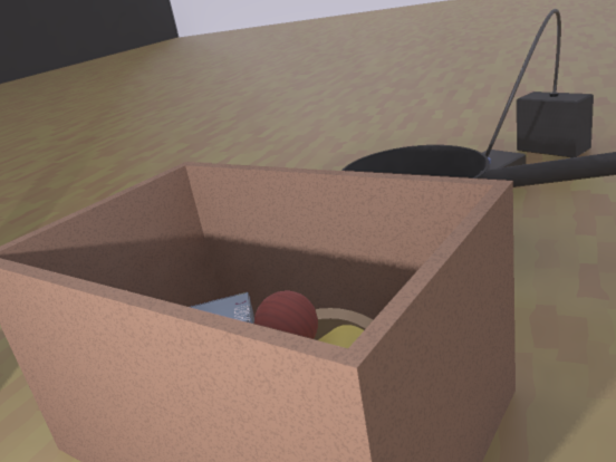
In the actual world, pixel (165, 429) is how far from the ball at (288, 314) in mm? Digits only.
96

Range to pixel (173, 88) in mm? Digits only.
2230

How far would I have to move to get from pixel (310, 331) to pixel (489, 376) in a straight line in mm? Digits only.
122

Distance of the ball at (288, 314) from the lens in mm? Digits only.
333

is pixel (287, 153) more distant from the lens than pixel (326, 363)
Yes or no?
yes

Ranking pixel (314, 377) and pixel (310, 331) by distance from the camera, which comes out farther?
pixel (310, 331)

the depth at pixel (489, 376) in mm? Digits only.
359

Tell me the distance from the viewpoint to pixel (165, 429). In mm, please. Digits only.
327

